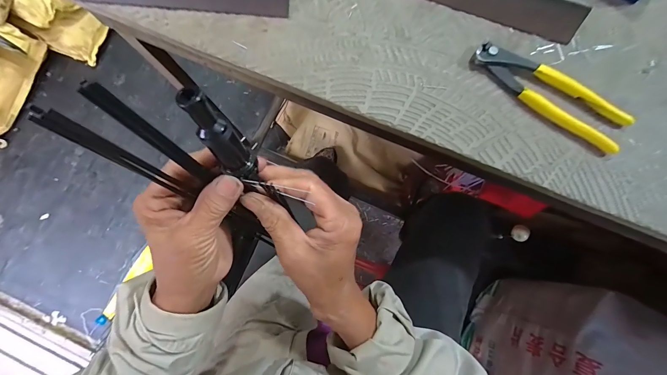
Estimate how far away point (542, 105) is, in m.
0.291
